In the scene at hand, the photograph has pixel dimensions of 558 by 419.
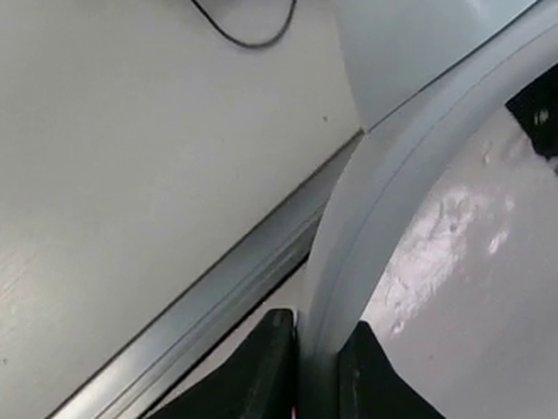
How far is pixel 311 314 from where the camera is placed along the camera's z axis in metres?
0.126

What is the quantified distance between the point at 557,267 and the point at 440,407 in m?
0.155

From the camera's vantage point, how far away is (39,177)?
44.3 cm

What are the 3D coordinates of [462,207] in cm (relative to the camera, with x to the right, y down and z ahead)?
(14.3, -0.1, 51.1)

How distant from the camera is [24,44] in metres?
0.453

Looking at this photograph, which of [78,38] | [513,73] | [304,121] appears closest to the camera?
[513,73]

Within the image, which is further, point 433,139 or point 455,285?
point 455,285

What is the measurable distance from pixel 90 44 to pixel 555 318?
0.405 metres

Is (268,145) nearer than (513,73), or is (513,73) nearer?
(513,73)

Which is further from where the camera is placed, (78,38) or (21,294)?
(78,38)

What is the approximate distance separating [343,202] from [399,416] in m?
0.050

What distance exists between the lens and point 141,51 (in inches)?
18.57

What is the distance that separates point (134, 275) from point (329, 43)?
0.732 ft

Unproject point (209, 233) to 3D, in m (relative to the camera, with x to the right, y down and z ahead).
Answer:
(-0.047, 0.017, 0.466)

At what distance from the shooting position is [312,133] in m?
0.495

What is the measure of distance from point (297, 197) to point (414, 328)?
0.130 meters

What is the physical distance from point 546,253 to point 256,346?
18.28 inches

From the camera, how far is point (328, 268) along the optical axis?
0.124 meters

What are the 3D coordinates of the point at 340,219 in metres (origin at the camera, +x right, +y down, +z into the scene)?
(0.012, 0.002, 0.125)

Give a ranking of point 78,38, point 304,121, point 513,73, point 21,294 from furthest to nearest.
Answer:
1. point 304,121
2. point 78,38
3. point 21,294
4. point 513,73

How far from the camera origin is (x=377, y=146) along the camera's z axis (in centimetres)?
12.2

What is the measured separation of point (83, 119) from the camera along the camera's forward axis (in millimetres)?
455

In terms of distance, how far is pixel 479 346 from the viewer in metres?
0.499
